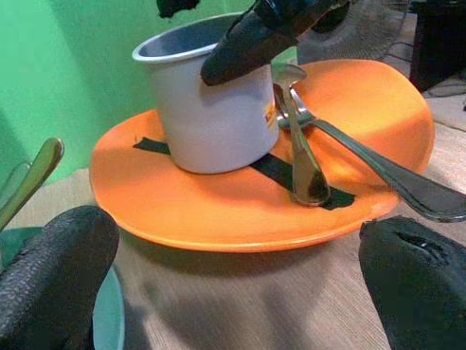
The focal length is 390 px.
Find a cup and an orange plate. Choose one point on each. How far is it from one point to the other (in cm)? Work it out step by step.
Cup: pixel (221, 127), depth ≈ 22.0 cm
Orange plate: pixel (235, 211), depth ≈ 20.7 cm
Difference across the image ≈ 4.8 cm
Depth difference = 22.0 - 20.7 = 1.3 cm
Straight-line distance = sqrt(difference across the image^2 + depth difference^2) = sqrt(4.8^2 + 1.3^2) = 5.0 cm
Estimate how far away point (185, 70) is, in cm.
19.9
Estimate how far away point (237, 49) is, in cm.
17.7
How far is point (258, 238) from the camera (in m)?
0.169
